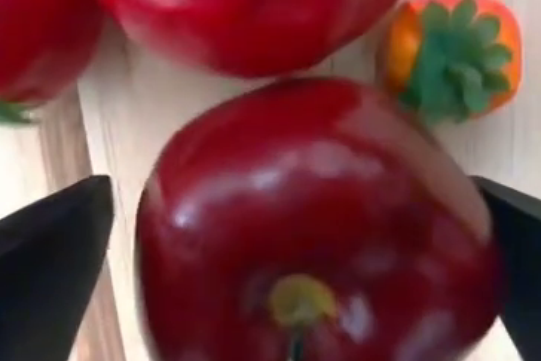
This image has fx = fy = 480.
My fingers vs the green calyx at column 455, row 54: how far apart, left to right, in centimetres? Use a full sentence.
The side-to-side move that centers the gripper on the green calyx at column 455, row 54 is 3.8 centimetres right.
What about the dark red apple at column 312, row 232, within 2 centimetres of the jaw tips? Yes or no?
no
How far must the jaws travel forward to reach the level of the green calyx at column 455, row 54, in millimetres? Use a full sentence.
The green calyx at column 455, row 54 lies ahead of the gripper tips, along the gripper axis, by 13 millimetres.
